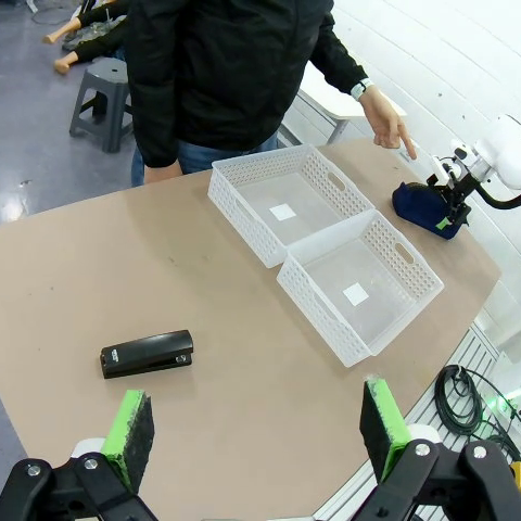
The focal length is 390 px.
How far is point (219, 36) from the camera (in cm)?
57.8
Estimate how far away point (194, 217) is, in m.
0.68
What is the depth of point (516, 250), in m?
1.67
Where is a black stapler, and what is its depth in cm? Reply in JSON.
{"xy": [148, 353], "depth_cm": 46.6}
